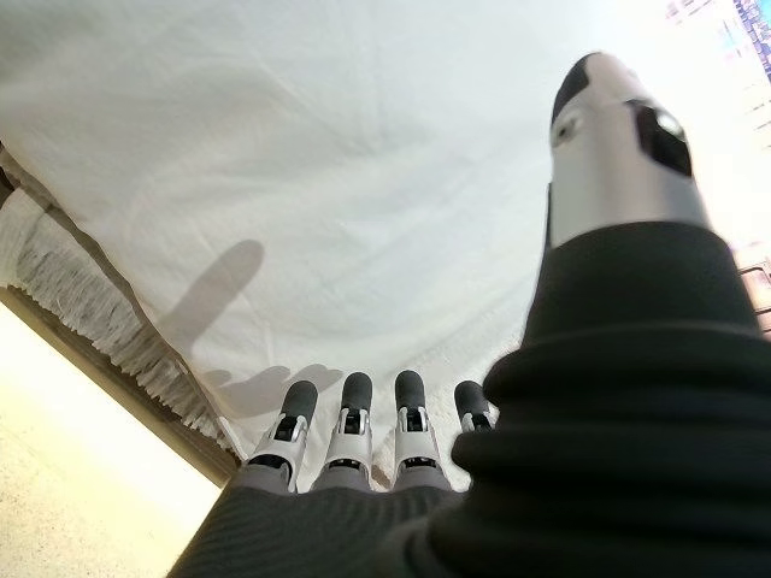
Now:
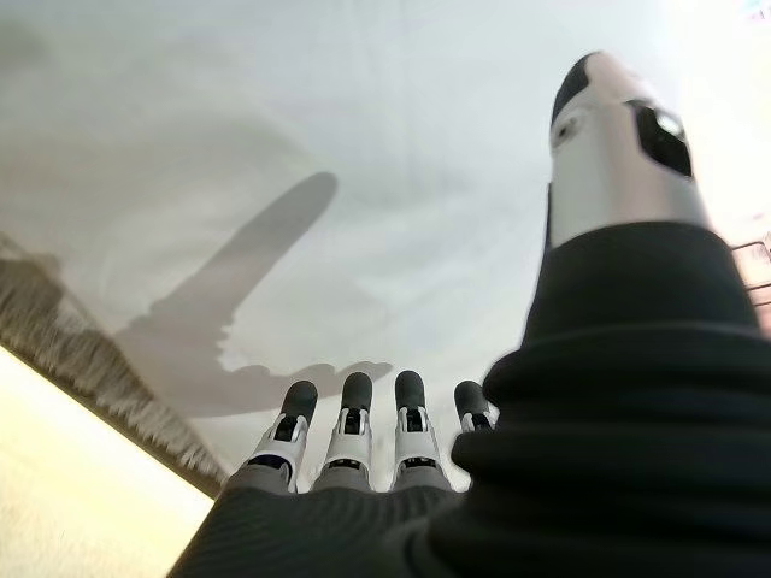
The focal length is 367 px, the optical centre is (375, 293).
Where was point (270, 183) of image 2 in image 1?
[273, 139]
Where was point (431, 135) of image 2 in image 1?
[406, 103]
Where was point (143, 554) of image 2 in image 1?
[142, 553]
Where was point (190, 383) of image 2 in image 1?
[199, 339]
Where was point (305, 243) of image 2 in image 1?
[302, 196]
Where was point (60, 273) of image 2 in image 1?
[91, 232]
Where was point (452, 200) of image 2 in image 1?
[427, 159]
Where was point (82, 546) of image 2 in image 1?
[82, 540]
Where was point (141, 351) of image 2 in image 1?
[156, 307]
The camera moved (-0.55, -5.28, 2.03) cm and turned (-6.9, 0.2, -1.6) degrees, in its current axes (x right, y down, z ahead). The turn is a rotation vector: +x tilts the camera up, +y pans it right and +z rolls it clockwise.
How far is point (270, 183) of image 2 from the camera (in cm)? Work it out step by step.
Match in image 1: (273, 139)
Lens distortion: small
Without the rotation = (273, 139) rotated by (6.9, -0.2, 1.6) degrees = (271, 81)
Shift in y = 81 − 183 = -102 px
Pixels from centre = 81 − 293 = -212 px
Depth = (focal length × move down − pixels from centre × move ahead) ÷ shift = (367 × (-5.28) − (-212) × 2.03) ÷ (-102) = (-1937.76 − (-430.36)) ÷ (-102) = -1507.4 ÷ (-102) = 14.8 cm
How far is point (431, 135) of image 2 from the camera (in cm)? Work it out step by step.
Match in image 1: (406, 103)
Lens distortion: small
Without the rotation = (406, 103) rotated by (6.9, -0.2, 1.6) degrees = (413, 44)
Shift in y = 44 − 135 = -91 px
Pixels from centre = 44 − 293 = -249 px
Depth = (focal length × move down − pixels from centre × move ahead) ÷ shift = (367 × (-5.28) − (-249) × 2.03) ÷ (-91) = (-1937.76 − (-505.47)) ÷ (-91) = -1432.29 ÷ (-91) = 15.7 cm
